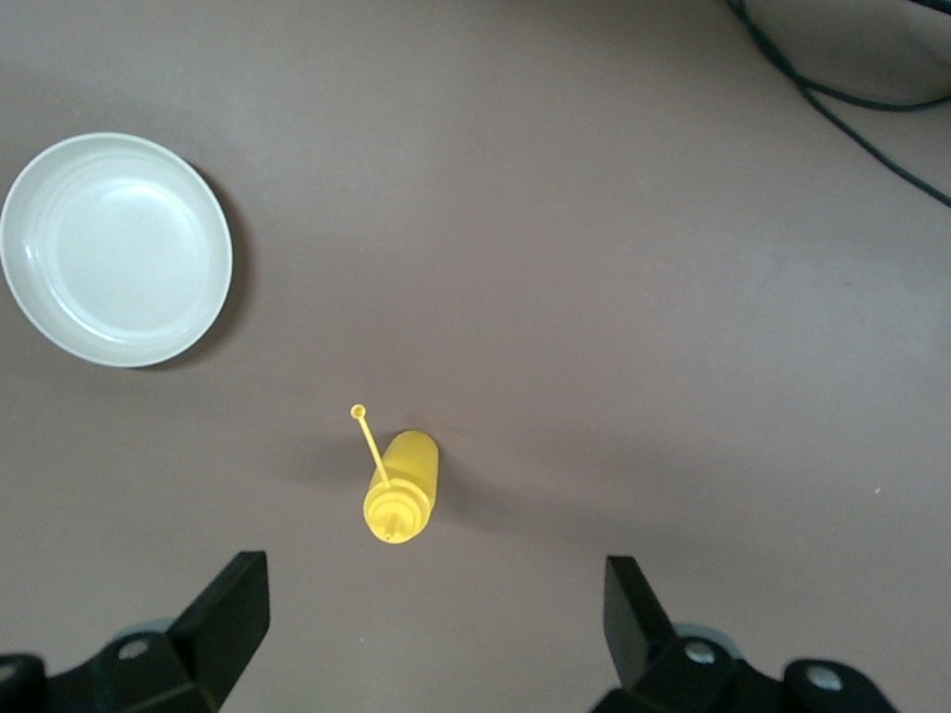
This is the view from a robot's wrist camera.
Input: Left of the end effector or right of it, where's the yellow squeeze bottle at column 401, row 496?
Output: left
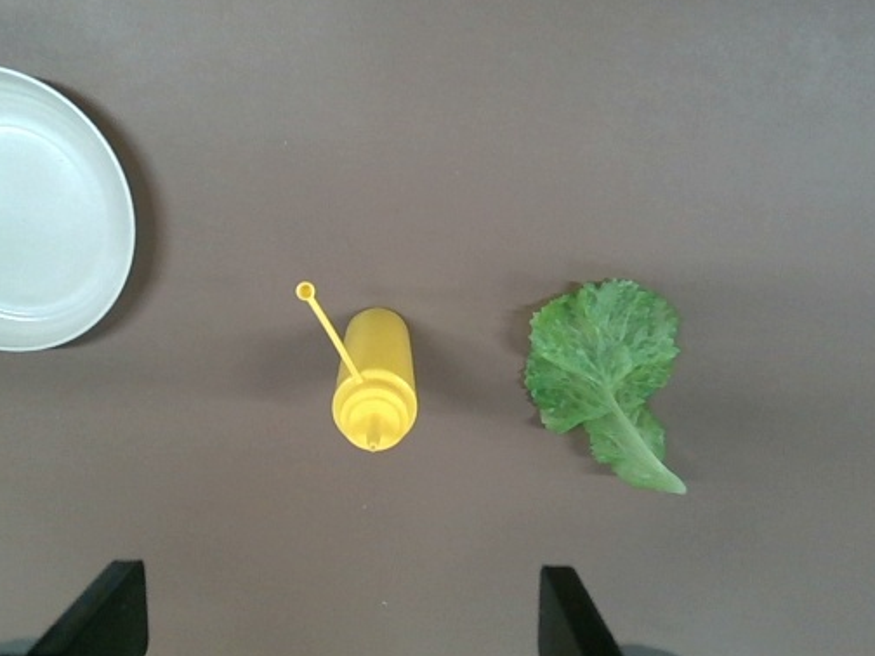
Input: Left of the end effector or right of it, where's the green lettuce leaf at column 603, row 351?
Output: right
